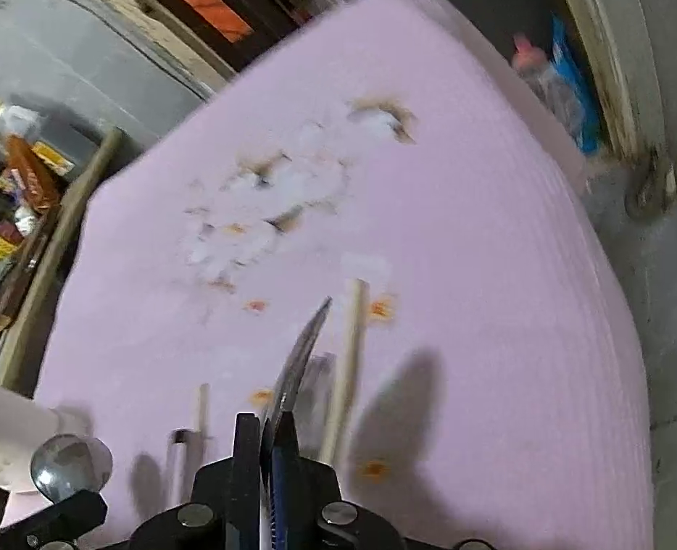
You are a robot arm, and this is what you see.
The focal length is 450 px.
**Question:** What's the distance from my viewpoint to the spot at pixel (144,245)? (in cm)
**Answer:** 36.6

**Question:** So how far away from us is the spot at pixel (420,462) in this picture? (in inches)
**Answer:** 5.1

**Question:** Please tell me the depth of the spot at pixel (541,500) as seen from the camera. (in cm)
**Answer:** 10.2

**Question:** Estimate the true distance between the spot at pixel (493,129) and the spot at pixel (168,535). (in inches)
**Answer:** 7.9

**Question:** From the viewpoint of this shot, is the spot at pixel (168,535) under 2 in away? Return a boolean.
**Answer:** false

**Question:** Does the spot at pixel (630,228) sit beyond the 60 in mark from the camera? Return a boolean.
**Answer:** false

